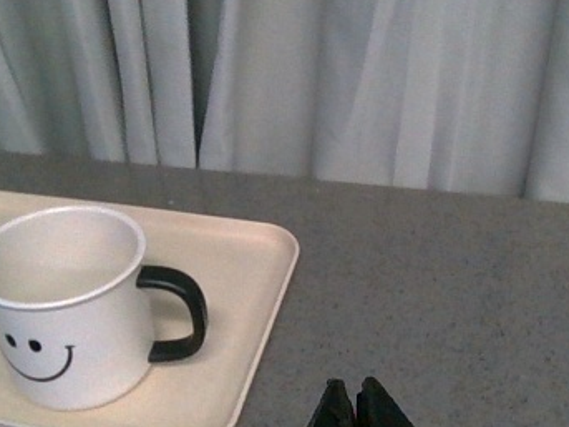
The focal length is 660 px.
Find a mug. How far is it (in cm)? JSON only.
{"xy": [58, 276], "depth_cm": 40.4}
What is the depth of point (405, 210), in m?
0.57
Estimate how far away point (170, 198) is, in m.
0.58
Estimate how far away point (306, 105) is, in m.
0.58
